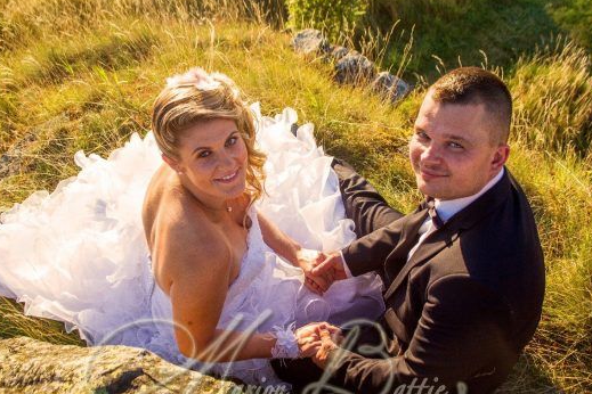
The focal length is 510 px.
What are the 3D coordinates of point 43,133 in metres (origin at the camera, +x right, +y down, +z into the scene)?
(-2.63, -0.66, 5.36)

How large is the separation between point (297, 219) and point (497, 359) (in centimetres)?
182

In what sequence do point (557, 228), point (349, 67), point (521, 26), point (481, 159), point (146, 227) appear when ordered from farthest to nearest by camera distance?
point (521, 26)
point (349, 67)
point (557, 228)
point (146, 227)
point (481, 159)

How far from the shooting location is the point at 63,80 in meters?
6.54

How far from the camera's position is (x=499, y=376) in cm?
278

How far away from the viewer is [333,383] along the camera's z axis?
2.96 meters

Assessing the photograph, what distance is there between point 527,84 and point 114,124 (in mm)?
5301

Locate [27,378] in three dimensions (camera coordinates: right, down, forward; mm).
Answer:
(-1233, 836, 2382)

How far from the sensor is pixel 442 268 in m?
2.55

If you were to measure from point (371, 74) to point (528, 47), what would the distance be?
3491 millimetres

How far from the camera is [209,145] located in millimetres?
2804

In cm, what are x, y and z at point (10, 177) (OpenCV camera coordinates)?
(-268, -19, 484)

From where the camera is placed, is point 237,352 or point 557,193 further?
point 557,193

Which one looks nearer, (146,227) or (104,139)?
(146,227)

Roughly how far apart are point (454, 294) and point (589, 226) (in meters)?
2.23

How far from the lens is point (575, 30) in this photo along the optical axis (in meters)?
7.92

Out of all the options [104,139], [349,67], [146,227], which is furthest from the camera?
[349,67]

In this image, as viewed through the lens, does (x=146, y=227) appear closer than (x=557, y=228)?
Yes

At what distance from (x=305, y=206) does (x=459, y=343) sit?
70.8 inches

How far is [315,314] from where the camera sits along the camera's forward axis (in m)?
3.51

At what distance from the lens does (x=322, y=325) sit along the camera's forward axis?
312cm

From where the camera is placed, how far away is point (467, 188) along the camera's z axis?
266 cm

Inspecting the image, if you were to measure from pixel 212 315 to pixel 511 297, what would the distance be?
1545mm
